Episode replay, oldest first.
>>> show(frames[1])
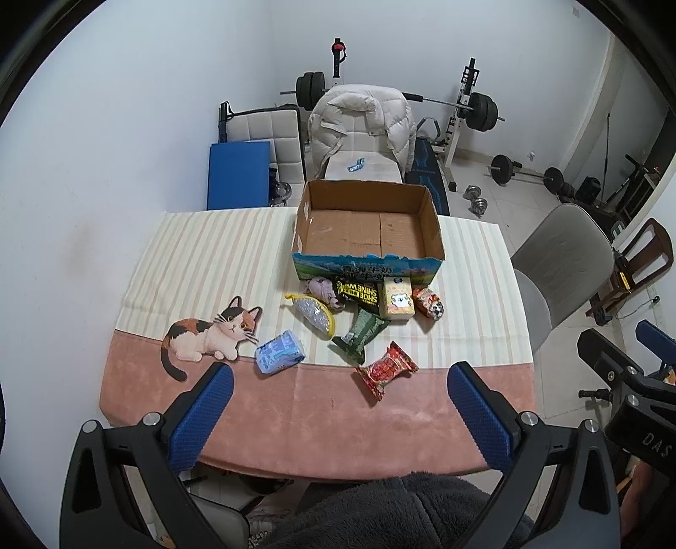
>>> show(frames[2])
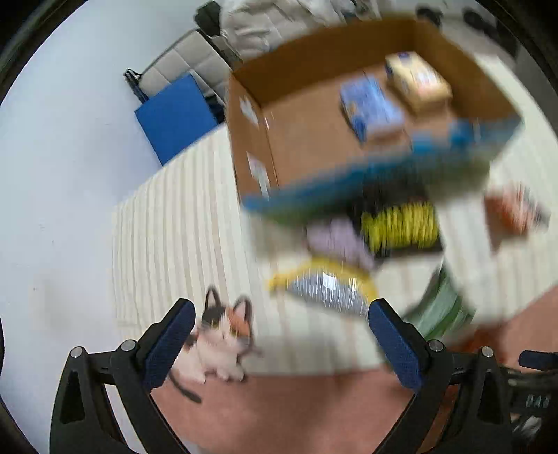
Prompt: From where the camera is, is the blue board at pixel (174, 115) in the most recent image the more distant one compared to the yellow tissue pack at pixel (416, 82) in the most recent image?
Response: Yes

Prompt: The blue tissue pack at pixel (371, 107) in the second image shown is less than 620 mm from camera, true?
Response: Yes

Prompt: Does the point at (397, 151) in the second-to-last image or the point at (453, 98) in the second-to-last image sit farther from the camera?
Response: Given the point at (397, 151) in the second-to-last image and the point at (453, 98) in the second-to-last image, the farther one from the lens is the point at (453, 98) in the second-to-last image.

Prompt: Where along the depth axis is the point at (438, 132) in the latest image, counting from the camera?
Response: Measured from the camera, the point at (438, 132) in the latest image is 234 mm away.

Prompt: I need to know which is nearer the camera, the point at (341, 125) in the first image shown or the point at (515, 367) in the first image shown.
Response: For the point at (341, 125) in the first image shown versus the point at (515, 367) in the first image shown, closer to the camera is the point at (515, 367) in the first image shown.

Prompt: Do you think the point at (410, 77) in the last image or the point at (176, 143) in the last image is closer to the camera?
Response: In the depth comparison of the point at (410, 77) in the last image and the point at (176, 143) in the last image, the closer one is the point at (410, 77) in the last image.

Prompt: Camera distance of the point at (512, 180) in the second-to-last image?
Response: Judging by eye, the point at (512, 180) in the second-to-last image is 2037 mm from the camera.

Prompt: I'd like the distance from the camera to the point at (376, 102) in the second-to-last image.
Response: From the lens, the point at (376, 102) in the second-to-last image is about 1077 mm away.

